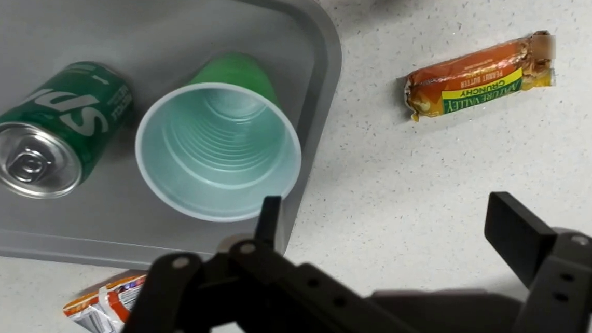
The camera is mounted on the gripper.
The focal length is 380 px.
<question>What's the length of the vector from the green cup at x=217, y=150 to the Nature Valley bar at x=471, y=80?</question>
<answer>211mm</answer>
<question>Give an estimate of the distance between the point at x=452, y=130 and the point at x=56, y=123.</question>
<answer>318mm</answer>
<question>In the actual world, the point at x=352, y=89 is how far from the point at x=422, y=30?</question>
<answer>74mm</answer>
